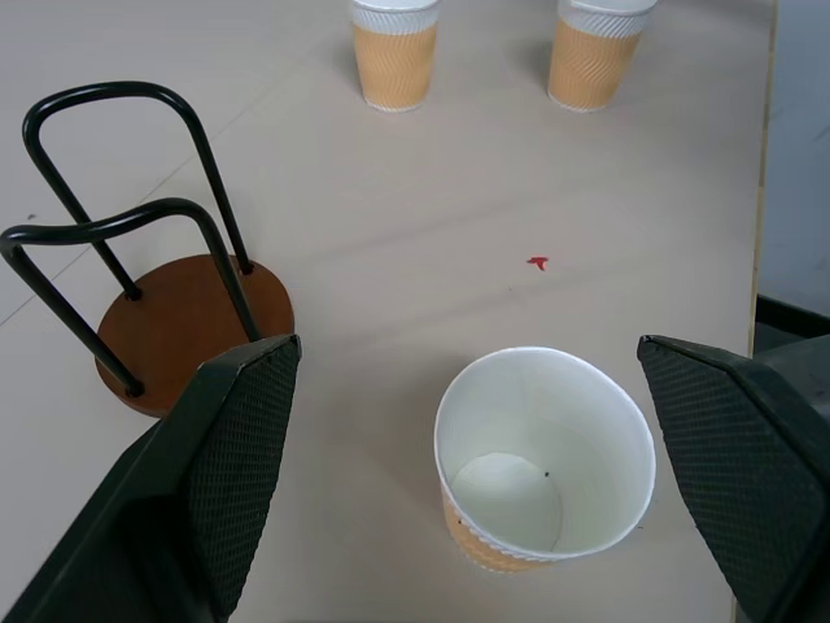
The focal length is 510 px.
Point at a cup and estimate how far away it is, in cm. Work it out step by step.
Position in the image: (393, 29)
Opposite edges: (355, 55), (433, 55)
Size in the image = 433 − 355 = 78 px
True size ≈ 5.9 cm
Depth = focal length × true size / size in the image = 510 × 5.9 / 78 = 38.6 cm
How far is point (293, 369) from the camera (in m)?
0.104
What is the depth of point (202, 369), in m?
0.078
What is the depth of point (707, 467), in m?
0.081
